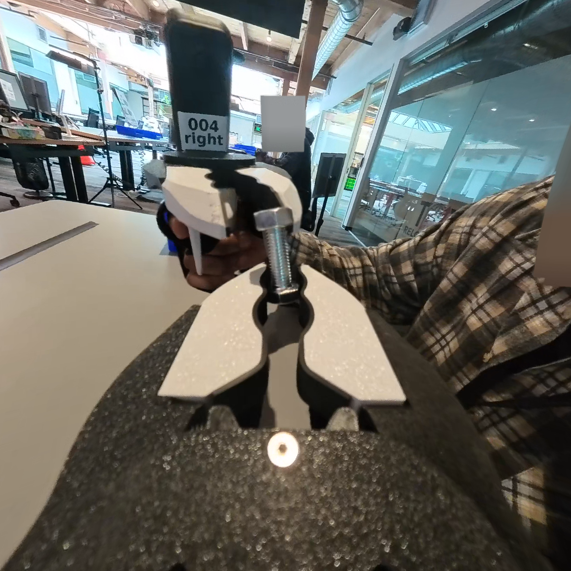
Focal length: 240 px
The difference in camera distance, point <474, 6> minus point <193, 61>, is two hundred one centimetres.
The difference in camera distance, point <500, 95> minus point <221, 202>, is two hundred fourteen centimetres.
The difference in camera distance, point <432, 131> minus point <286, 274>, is two hundred ninety-six centimetres.
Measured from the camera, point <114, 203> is three hundred centimetres away.
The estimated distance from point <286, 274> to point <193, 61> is seventeen centimetres.
